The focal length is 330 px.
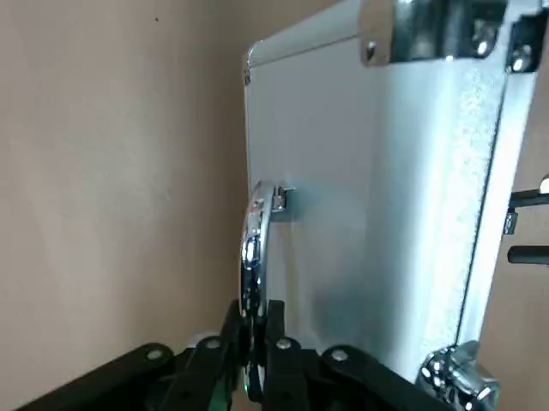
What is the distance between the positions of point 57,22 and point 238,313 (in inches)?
14.05

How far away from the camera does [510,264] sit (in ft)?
1.314

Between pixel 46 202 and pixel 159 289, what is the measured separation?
167 millimetres

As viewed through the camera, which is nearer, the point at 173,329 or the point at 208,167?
the point at 208,167

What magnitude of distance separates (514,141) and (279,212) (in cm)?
10.3

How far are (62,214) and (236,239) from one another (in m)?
0.208

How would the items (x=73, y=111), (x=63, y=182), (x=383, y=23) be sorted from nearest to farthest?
(x=383, y=23), (x=73, y=111), (x=63, y=182)

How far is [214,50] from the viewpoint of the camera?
32.9cm

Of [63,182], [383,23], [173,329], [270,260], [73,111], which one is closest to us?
[383,23]

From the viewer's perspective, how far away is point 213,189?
0.376 meters

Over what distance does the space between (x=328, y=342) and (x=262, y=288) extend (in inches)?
1.75

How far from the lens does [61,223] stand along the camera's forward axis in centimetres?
39.4

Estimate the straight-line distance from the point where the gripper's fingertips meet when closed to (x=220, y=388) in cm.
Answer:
5.6

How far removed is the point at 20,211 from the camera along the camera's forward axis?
39.0 centimetres

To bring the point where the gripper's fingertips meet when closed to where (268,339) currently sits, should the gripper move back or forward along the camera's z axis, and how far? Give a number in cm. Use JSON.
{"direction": "back", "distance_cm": 4.0}

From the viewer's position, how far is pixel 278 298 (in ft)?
0.665

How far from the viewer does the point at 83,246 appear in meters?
0.403

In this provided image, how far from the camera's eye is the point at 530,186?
0.369 m

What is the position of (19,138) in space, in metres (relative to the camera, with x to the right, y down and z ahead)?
(-0.282, -0.079, 0.362)

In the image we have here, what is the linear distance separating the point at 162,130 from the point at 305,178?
0.835ft

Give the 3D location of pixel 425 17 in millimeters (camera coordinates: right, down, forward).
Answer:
(38, -49, 83)

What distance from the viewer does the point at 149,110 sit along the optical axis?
0.349m

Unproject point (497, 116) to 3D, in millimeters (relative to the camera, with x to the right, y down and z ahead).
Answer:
(63, -27, 94)

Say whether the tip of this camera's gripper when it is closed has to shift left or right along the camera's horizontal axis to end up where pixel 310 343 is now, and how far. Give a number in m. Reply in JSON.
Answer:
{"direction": "right", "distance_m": 0.025}

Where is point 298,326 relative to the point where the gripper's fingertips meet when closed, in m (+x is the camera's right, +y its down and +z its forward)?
(0.020, 0.012, 0.023)

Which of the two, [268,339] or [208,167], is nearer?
[268,339]
